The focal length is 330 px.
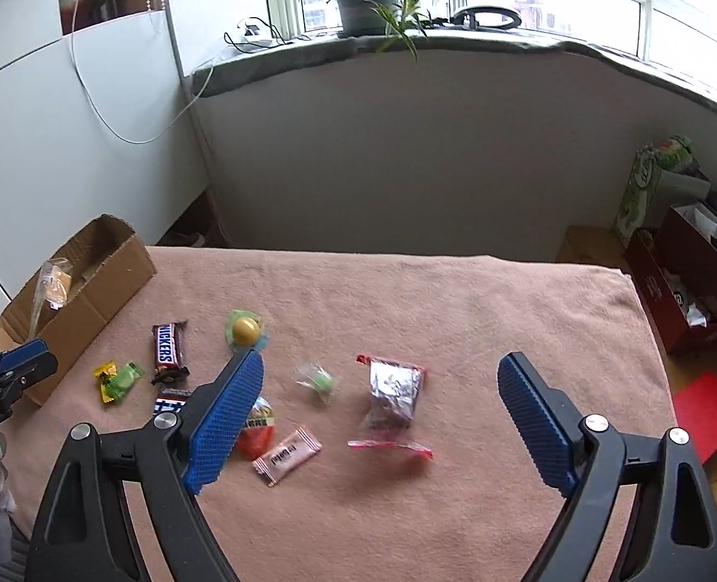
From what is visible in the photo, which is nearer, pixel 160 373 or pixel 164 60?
pixel 160 373

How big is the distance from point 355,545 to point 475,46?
0.726 m

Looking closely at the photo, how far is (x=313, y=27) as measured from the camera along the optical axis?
1.078 meters

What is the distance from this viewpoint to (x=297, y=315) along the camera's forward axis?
0.297 metres

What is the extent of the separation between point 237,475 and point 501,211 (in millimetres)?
750

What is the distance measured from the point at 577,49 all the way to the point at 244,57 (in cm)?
71.6

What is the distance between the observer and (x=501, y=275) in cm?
29.7

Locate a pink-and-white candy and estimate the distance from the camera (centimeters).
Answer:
(286, 455), 20.8 centimeters

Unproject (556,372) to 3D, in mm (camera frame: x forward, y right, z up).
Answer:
(220, 153, -67)

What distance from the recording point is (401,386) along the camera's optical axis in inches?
8.23

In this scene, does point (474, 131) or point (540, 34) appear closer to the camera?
point (474, 131)

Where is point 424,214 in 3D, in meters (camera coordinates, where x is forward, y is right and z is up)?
(0.768, 0.158, 0.184)

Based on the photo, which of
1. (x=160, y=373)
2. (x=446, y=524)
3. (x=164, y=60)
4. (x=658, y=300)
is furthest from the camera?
(x=164, y=60)

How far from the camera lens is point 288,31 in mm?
1053

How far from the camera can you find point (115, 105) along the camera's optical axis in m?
0.451

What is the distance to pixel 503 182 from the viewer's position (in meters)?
0.668

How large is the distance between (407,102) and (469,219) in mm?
323

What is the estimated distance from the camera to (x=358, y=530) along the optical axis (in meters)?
0.167
